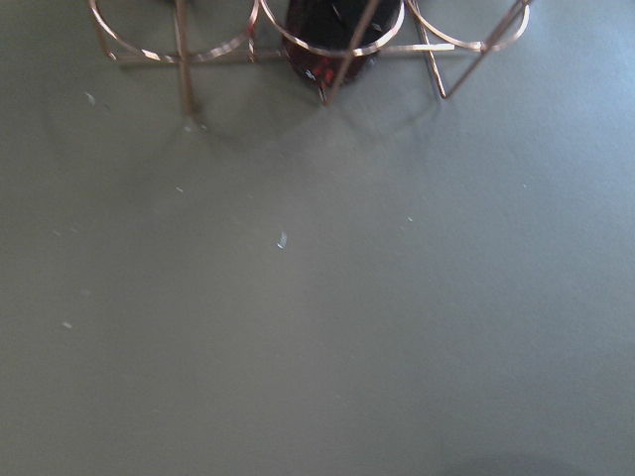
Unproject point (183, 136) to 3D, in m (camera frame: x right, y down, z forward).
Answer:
(-0.080, -0.062, 0.272)

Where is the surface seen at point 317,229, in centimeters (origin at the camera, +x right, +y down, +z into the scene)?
(-0.1, -0.7, 27.3)

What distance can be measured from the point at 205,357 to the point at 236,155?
4.65 inches

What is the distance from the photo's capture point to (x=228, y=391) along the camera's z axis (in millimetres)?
238

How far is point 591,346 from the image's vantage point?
0.951ft

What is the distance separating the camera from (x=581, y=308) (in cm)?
29.7

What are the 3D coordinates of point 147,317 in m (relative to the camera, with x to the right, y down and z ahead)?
(-0.089, 0.040, 0.240)

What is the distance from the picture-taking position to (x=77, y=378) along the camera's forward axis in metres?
0.225

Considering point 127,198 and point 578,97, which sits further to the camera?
point 578,97

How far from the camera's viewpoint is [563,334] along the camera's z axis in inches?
11.34

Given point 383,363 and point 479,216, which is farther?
point 479,216

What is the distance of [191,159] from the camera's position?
270 millimetres

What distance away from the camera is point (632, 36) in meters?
0.386

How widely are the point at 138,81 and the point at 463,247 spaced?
22.3 cm

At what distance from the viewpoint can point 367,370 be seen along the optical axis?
0.255 metres

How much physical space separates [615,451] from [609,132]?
0.743ft

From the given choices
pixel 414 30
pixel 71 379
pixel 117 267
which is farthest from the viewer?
pixel 414 30

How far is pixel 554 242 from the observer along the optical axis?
30.8cm

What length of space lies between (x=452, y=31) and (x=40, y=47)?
0.275 metres

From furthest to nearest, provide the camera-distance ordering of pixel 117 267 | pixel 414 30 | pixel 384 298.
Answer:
pixel 414 30, pixel 384 298, pixel 117 267

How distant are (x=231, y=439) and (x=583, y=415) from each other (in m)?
0.207

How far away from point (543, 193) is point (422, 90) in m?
0.110

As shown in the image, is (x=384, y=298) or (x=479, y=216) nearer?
(x=384, y=298)
